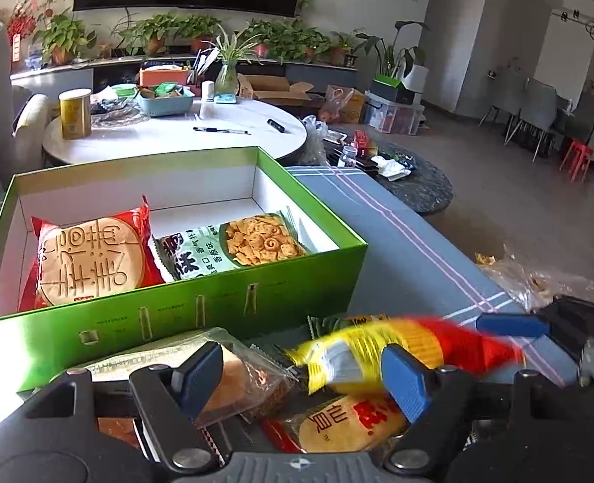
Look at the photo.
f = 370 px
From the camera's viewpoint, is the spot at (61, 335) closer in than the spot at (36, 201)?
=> Yes.
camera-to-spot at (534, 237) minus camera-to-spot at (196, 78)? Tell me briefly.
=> 74.6 centimetres, approximately.
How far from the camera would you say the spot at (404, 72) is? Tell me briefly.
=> The depth is 279.6 centimetres.
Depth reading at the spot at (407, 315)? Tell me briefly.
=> 31.4 centimetres.
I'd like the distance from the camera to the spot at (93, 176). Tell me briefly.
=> Roughly 33.1 centimetres.
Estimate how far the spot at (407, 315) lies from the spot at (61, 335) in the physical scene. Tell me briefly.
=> Just about 27.0 centimetres.
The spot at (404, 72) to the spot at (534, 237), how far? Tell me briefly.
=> My estimate is 170.5 centimetres.
